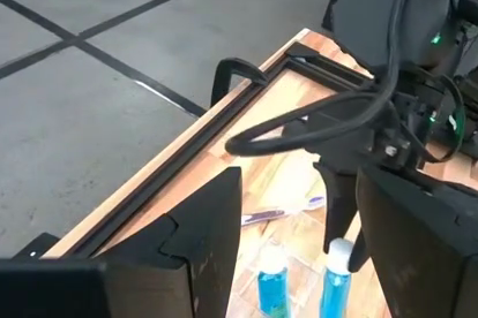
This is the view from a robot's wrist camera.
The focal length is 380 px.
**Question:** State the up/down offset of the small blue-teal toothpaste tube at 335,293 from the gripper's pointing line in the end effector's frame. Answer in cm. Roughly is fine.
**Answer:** down by 19

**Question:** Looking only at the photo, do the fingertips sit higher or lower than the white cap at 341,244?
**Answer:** higher

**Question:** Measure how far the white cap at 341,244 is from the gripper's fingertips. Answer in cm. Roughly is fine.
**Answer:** 22

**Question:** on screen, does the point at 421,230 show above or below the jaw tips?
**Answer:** below

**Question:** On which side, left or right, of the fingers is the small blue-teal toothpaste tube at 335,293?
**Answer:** right

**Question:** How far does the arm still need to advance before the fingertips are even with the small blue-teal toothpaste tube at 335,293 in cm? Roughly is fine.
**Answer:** 15

